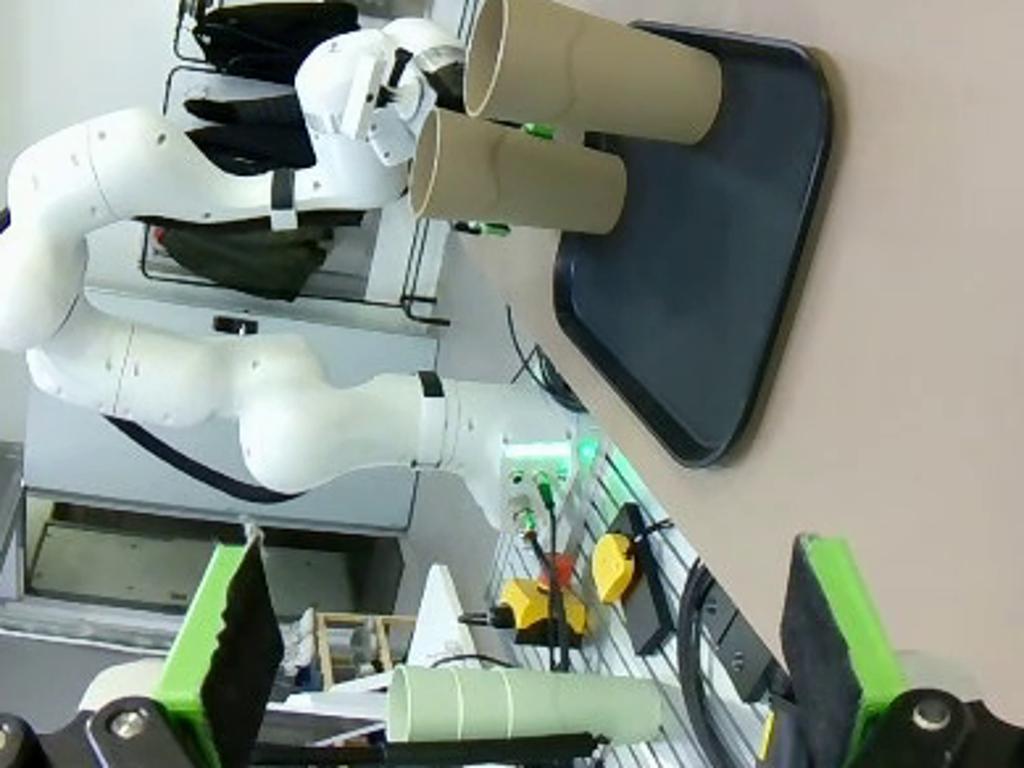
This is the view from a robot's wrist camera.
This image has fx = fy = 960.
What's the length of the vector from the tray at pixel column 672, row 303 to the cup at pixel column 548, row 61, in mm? Roughly 191 mm.
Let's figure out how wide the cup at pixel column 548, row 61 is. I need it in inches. Roughly 2.7 in.
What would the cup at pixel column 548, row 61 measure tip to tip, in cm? Roughly 17.0 cm.
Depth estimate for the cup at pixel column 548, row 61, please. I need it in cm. Roughly 56.7 cm.
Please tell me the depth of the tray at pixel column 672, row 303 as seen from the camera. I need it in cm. Roughly 65.1 cm.
